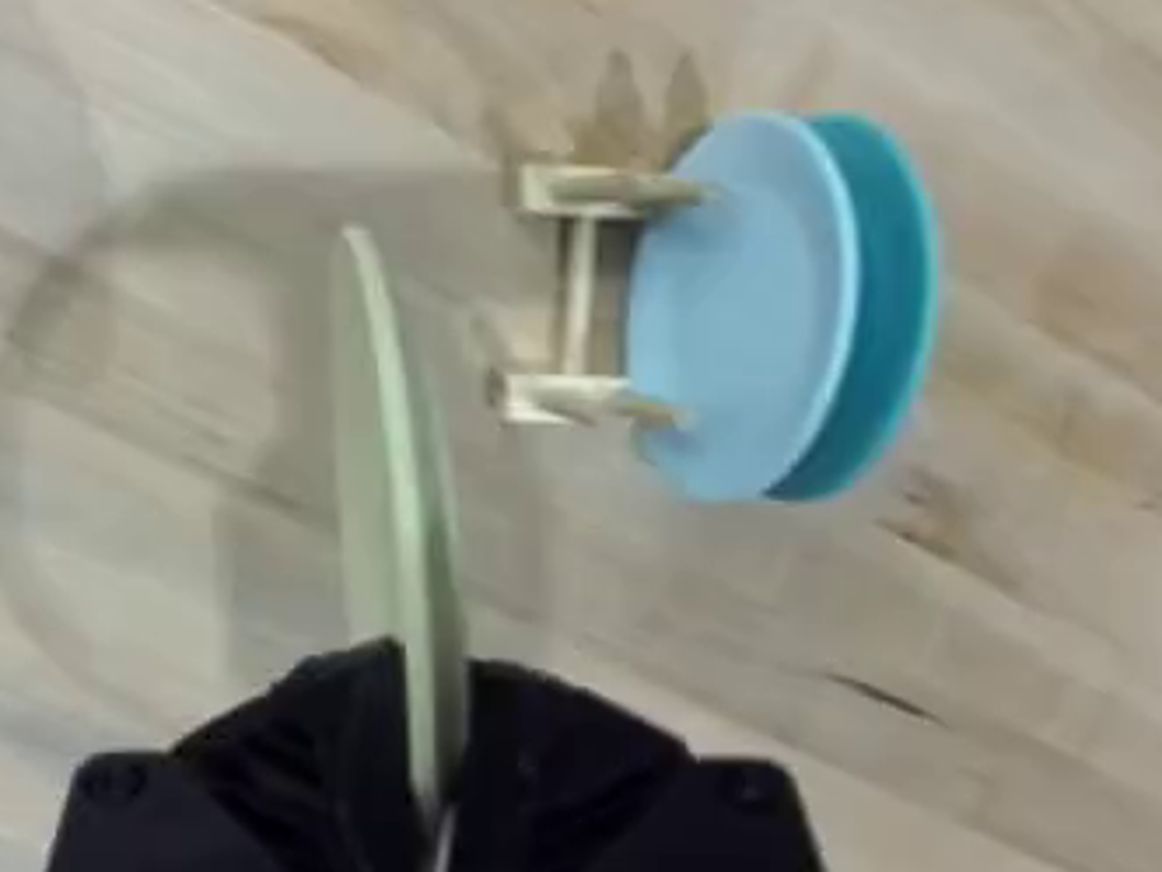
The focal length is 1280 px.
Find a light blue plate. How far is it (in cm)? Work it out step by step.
Position in the image: (743, 274)
Edges: (730, 497), (754, 113)
Size in pixels = sqrt((754 - 730)^2 + (497 - 113)^2) = 385 px
True size: about 11.0 cm
Depth = focal length * true size / size in pixels = 1280 * 11.0 / 385 = 36.6 cm
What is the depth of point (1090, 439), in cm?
49.5
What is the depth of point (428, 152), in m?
0.415
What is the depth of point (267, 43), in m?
0.398
